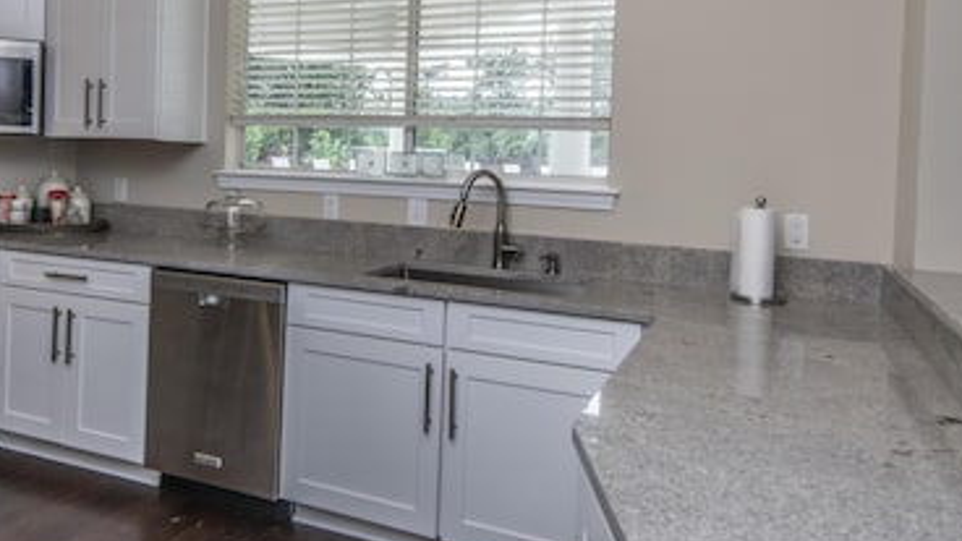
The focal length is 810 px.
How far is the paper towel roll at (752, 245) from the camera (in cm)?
242.4
